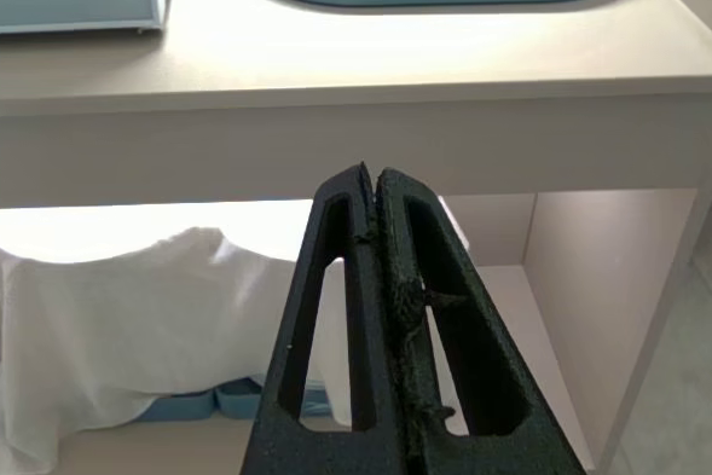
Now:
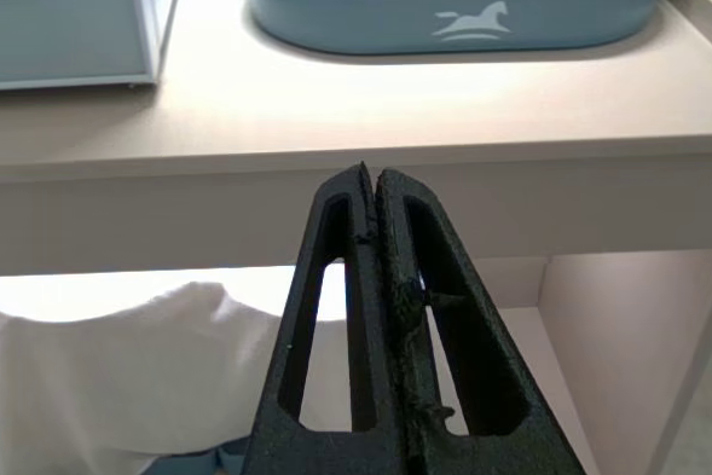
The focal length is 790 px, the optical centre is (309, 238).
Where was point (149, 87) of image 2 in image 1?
[156, 32]
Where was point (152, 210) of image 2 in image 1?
[158, 145]
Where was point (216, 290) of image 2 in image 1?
[215, 235]
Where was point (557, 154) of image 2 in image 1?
[531, 94]
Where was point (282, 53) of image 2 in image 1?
[279, 4]
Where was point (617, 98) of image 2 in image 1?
[587, 45]
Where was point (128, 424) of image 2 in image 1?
[131, 364]
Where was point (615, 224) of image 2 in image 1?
[585, 162]
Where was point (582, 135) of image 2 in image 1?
[553, 77]
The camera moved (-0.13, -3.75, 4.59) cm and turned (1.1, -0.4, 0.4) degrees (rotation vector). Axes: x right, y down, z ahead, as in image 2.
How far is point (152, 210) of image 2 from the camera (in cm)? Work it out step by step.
Match in image 1: (158, 145)
Lens distortion: small
Corrected for the turn = (158, 145) rotated by (-1.1, 0.4, -0.4) degrees = (163, 161)
Disparity in y = 161 - 210 = -49 px
Pixels from centre = 161 - 238 = -77 px
Depth = (focal length * move down - pixels from centre * move ahead) / disparity = (790 * (-3.75) - (-77) * 4.59) / (-49) = (-2962.5 - (-353.43)) / (-49) = -2609.07 / (-49) = 53.2 cm
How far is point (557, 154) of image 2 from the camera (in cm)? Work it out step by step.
Match in image 1: (531, 94)
Lens distortion: small
Corrected for the turn = (531, 94) rotated by (-1.1, 0.4, -0.4) degrees = (535, 108)
Disparity in y = 108 - 154 = -46 px
Pixels from centre = 108 - 238 = -130 px
Depth = (focal length * move down - pixels from centre * move ahead) / disparity = (790 * (-3.75) - (-130) * 4.59) / (-46) = (-2962.5 - (-596.7)) / (-46) = -2365.8 / (-46) = 51.4 cm
